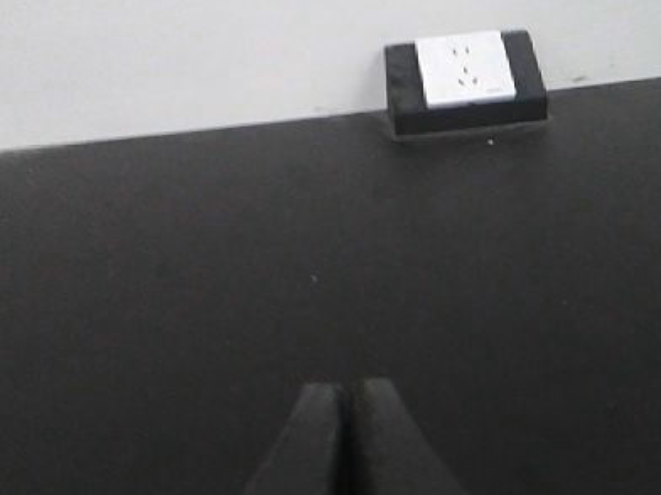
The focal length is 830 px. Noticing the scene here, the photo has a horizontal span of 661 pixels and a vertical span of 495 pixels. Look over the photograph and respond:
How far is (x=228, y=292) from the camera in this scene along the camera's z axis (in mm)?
561

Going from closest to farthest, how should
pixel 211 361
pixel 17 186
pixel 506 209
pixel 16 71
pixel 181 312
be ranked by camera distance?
pixel 211 361 → pixel 181 312 → pixel 506 209 → pixel 17 186 → pixel 16 71

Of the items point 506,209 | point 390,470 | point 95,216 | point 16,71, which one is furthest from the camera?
point 16,71

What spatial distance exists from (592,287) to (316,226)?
21.4 centimetres

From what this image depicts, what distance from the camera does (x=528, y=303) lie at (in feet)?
1.662

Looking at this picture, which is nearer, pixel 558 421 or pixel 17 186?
pixel 558 421

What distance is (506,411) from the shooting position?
42.2cm

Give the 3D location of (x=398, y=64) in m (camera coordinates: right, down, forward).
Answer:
(0.066, -0.178, 0.807)

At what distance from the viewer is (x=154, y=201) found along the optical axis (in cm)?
71.2

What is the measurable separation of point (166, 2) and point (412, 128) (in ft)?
0.877

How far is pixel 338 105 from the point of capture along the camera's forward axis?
2.809 ft

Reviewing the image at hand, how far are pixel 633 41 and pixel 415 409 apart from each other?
0.559m

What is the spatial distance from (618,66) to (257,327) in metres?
0.523

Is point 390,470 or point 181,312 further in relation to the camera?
point 181,312

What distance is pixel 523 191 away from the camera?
650 millimetres

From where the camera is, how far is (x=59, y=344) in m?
0.527

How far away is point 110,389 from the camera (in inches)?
18.82

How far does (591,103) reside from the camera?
805 mm

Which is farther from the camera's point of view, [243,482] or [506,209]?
[506,209]

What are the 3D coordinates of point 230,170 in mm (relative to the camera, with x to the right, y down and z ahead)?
(-90, -69, 753)

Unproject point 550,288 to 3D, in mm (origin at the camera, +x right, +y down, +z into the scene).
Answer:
(137, 26, 520)

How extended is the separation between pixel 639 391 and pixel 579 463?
0.209 ft

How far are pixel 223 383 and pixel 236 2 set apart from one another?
1.509ft
